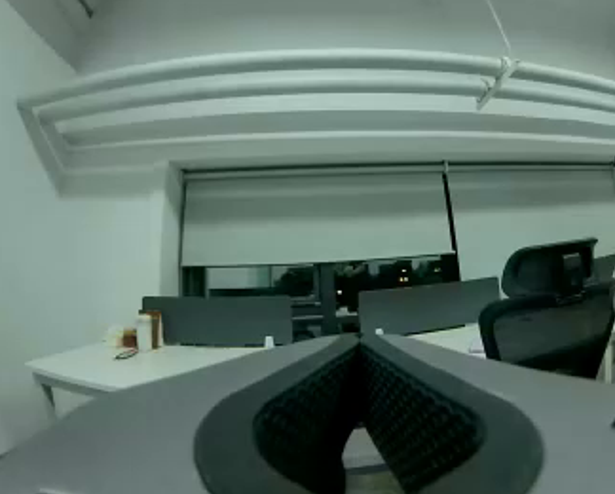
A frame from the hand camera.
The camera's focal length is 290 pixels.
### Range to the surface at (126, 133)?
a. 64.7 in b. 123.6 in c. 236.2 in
a

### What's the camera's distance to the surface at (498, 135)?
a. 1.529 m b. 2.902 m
a

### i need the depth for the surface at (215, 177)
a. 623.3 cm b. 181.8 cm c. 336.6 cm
b

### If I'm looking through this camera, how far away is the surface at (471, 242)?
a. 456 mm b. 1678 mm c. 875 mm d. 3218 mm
b

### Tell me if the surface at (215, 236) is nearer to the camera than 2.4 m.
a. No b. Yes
b

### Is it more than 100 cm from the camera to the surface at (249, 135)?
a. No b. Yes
b

